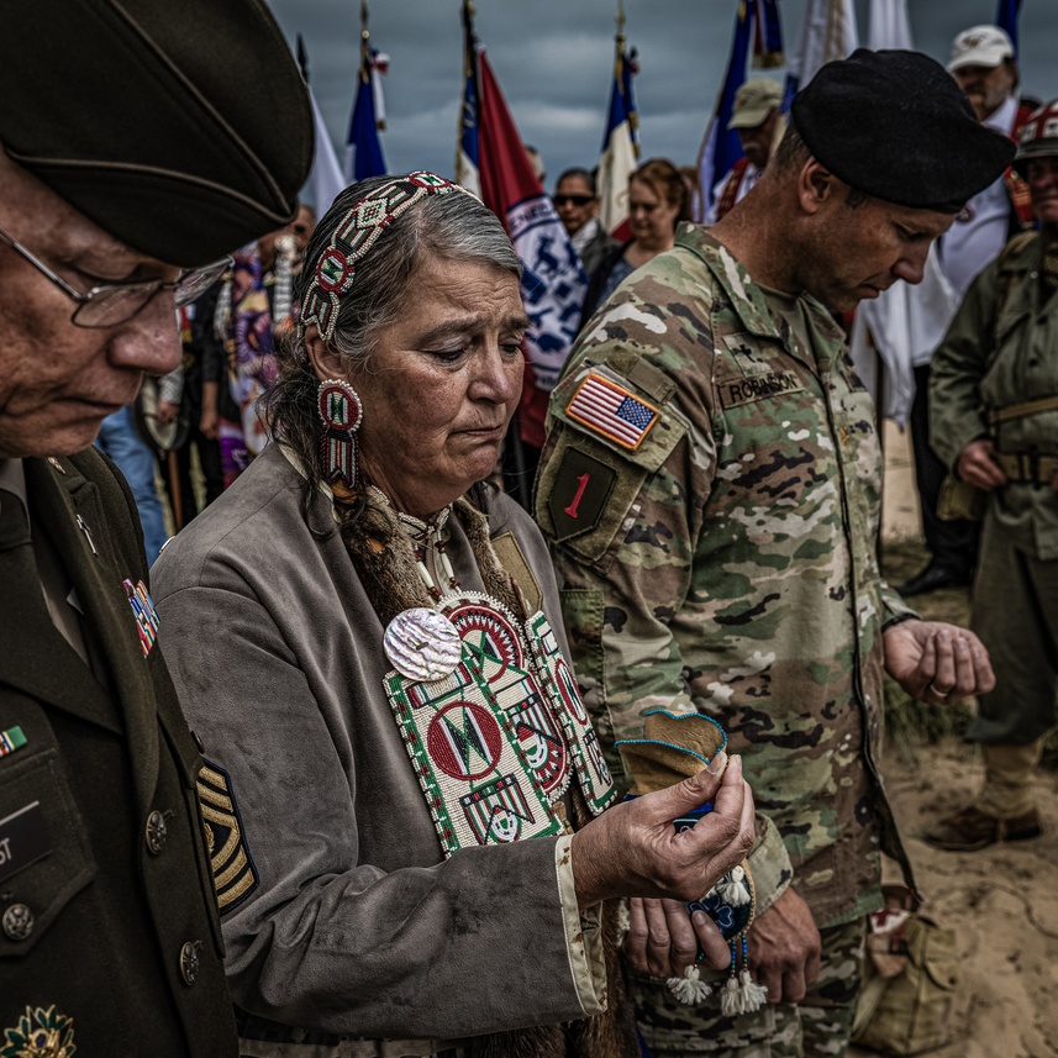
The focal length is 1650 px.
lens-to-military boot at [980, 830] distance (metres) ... 3.07
